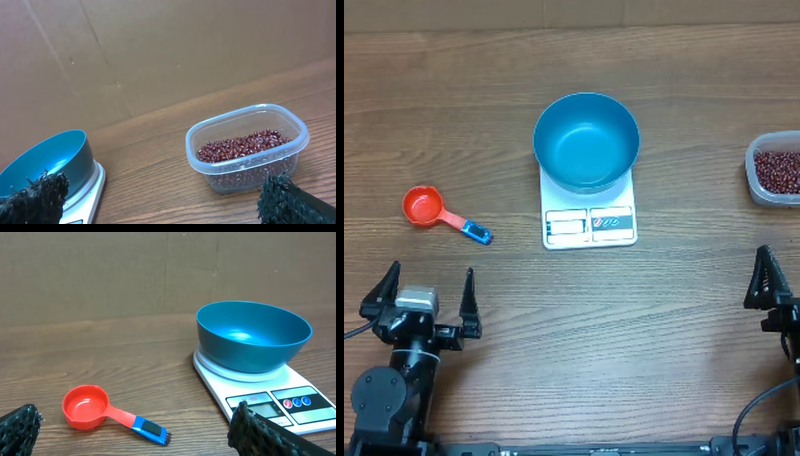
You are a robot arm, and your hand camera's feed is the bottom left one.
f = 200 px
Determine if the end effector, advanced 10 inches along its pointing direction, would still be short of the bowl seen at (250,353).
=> No
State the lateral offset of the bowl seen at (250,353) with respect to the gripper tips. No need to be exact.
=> 6 inches to the right
